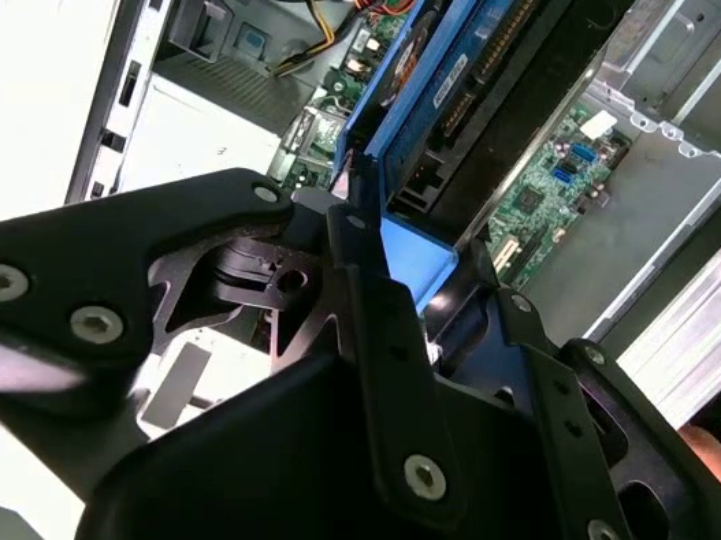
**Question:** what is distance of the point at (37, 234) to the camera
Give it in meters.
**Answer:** Roughly 0.075 meters

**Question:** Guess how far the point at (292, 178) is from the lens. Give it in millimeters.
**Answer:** Roughly 469 millimeters

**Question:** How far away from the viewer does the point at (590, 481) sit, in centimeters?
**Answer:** Roughly 7.8 centimeters

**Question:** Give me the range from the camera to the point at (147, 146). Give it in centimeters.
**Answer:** Roughly 32.0 centimeters

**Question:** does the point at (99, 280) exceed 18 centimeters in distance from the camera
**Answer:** No

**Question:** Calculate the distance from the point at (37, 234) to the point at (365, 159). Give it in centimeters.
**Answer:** Roughly 9.6 centimeters

